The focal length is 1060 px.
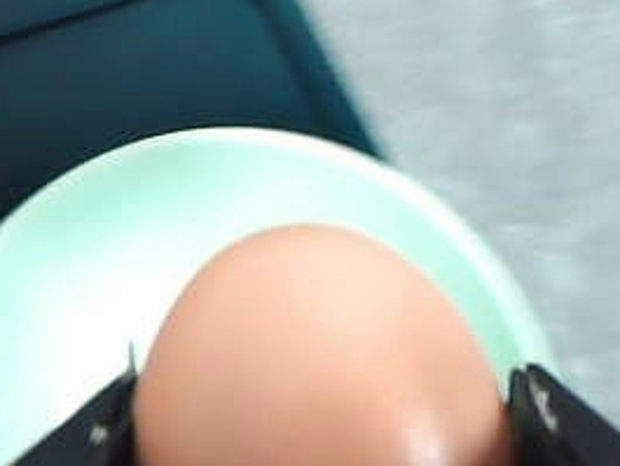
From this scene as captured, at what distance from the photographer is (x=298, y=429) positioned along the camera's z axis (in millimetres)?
104

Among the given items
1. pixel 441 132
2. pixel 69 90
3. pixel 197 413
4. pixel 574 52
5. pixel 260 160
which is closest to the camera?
pixel 197 413

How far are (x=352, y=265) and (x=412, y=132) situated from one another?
215mm

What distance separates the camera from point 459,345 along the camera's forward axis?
113 millimetres

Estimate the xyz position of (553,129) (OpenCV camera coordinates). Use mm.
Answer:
(79, -33, 339)

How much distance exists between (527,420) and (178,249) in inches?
5.99

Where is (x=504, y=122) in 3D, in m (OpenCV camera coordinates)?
(0.062, -0.035, 0.334)

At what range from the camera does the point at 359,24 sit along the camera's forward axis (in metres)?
0.329

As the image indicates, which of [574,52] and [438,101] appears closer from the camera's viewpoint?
[438,101]

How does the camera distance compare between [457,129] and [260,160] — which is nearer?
[260,160]

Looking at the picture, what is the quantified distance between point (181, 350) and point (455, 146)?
8.89 inches

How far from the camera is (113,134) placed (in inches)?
11.52

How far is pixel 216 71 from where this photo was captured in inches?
12.06

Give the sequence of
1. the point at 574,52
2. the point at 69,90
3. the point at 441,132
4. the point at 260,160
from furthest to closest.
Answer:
the point at 574,52, the point at 441,132, the point at 69,90, the point at 260,160

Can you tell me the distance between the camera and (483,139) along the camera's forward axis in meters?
0.331

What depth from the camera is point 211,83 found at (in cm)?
30.5

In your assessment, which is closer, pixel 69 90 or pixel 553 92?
pixel 69 90

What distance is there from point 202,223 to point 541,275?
0.391 feet

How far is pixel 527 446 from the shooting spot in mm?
115

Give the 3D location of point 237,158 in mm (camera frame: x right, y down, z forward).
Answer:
(-17, -17, 244)

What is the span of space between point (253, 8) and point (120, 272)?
0.103m

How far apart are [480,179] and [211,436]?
23.1 centimetres

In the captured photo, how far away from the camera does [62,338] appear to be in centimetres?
24.8
